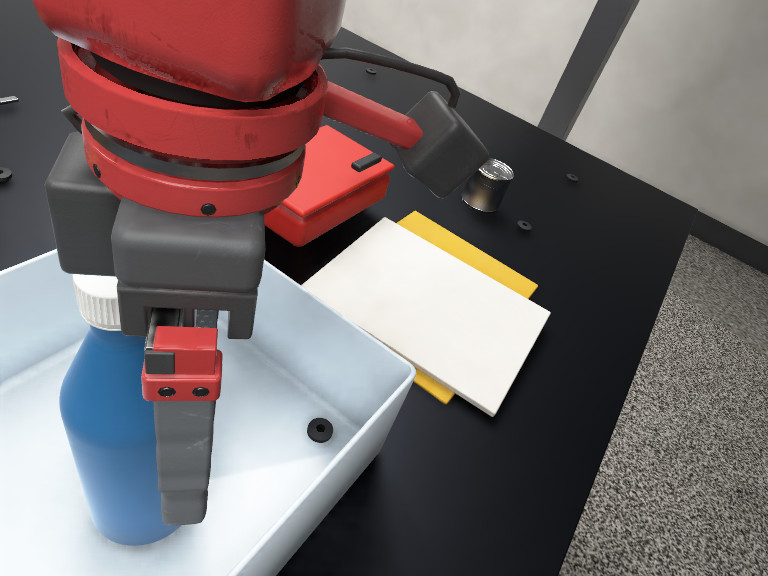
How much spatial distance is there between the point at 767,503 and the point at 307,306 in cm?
187.3

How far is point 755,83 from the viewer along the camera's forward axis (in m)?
2.48

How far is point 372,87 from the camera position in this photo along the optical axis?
1051 mm

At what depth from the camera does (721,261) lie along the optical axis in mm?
2774

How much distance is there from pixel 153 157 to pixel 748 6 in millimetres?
3054

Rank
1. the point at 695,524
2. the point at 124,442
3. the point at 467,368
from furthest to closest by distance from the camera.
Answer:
the point at 695,524, the point at 467,368, the point at 124,442

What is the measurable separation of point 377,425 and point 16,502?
248 mm

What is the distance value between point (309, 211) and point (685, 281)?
2474 millimetres

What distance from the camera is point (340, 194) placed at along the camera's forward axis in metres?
0.61

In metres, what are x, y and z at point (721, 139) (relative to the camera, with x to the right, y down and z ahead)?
(1.681, -0.740, 2.650)

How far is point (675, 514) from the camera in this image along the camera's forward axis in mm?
1536

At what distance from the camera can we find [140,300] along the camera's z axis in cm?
15.1

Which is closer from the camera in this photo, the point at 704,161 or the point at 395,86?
the point at 395,86

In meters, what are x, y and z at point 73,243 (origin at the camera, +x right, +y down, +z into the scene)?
(-0.095, -0.014, 0.163)

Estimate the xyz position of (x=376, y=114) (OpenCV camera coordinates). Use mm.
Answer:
(-2, -55, 168)

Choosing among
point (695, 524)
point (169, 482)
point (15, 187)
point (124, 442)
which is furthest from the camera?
point (695, 524)

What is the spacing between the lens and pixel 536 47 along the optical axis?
293.2 cm

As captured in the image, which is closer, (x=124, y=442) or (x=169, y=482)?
(x=169, y=482)

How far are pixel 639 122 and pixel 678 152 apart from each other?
0.25 m

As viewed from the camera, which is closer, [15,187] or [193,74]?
[193,74]

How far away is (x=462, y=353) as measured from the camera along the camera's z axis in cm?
55.4

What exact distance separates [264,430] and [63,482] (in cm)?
14.5

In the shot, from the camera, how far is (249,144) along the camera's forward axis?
13.3 cm
